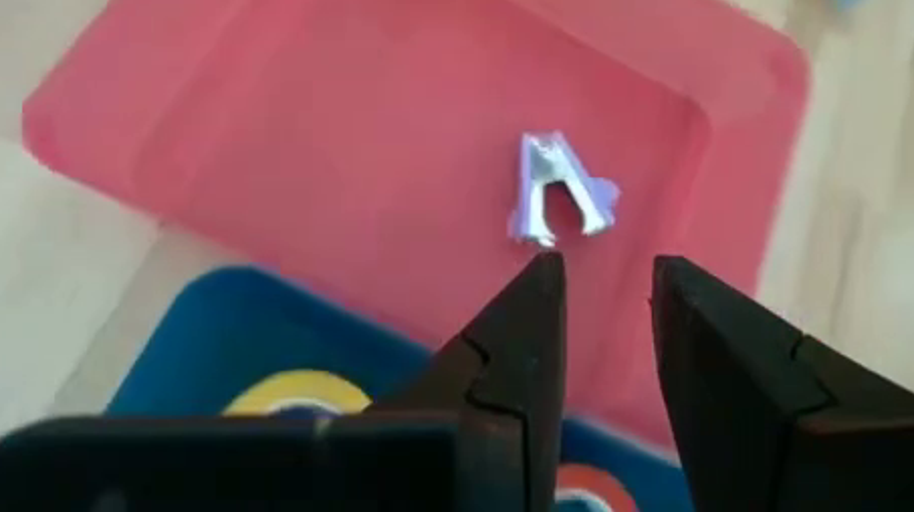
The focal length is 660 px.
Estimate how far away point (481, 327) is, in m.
0.078
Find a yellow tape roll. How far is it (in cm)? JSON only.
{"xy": [293, 392], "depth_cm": 23.3}
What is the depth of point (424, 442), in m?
0.035
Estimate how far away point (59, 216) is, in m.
0.249
